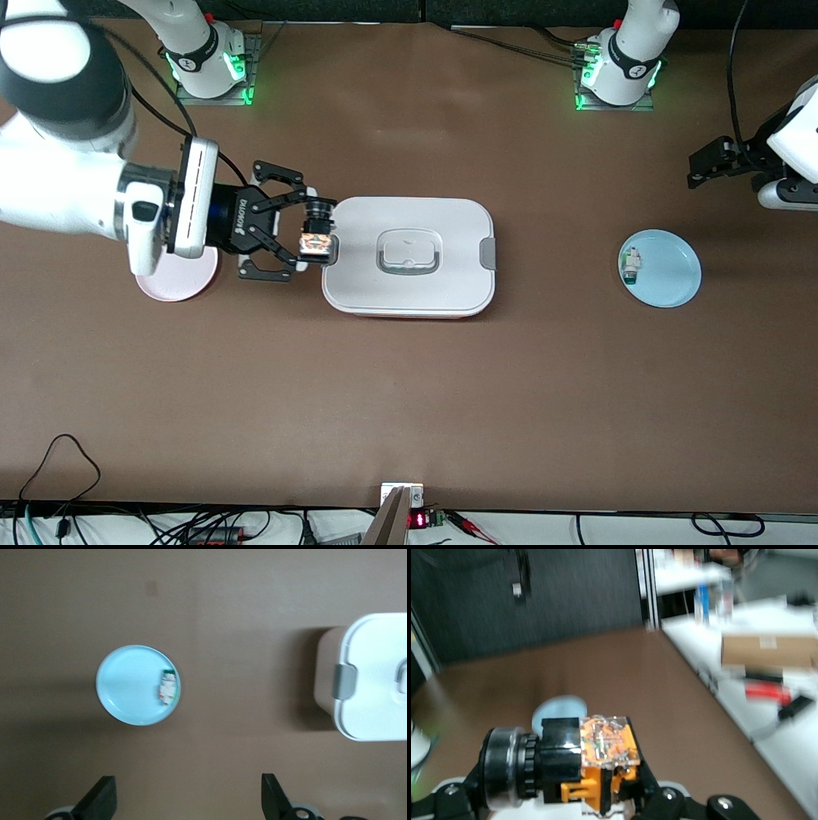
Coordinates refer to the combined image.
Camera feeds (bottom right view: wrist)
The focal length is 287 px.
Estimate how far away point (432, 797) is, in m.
0.114
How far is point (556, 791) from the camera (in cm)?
11.7
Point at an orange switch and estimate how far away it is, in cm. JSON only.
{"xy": [592, 764], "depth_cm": 11.3}
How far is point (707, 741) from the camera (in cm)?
75.3
